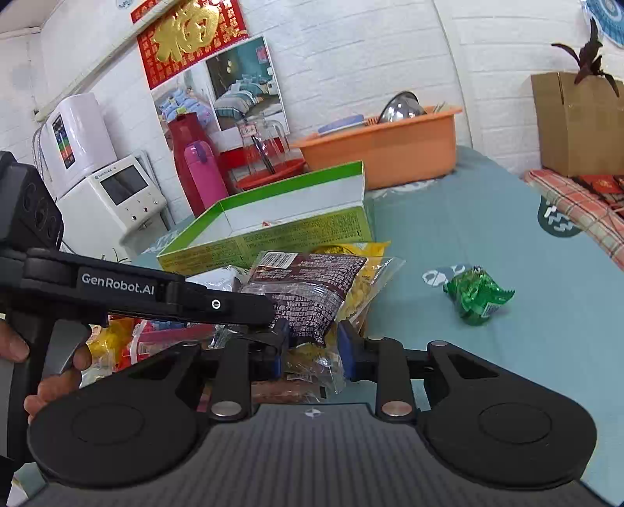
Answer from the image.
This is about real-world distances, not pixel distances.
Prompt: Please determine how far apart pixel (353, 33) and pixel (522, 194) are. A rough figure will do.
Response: 53 cm.

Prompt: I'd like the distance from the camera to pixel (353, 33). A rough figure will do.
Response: 55 cm.

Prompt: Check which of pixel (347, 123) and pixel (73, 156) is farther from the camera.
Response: Pixel (73, 156).

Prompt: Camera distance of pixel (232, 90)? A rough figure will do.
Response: 65 cm.

